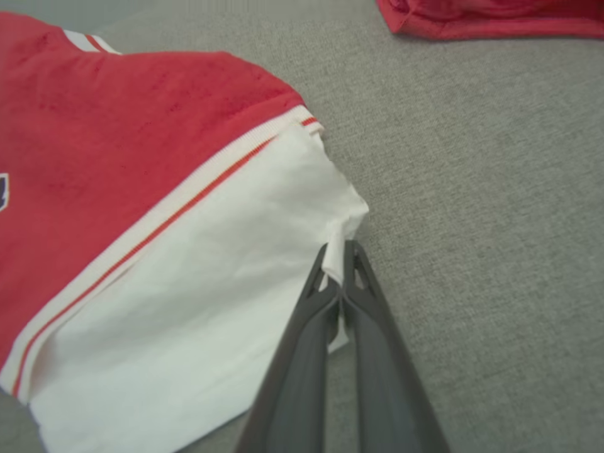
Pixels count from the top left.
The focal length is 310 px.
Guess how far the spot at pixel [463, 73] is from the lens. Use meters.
0.137 m
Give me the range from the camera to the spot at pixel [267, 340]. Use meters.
0.106 m
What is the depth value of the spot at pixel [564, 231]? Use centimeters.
9.8 cm
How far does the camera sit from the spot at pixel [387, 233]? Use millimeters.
115 mm
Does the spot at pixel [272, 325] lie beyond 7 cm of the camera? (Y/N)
Y
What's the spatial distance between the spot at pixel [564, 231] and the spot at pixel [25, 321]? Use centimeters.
20.1 cm
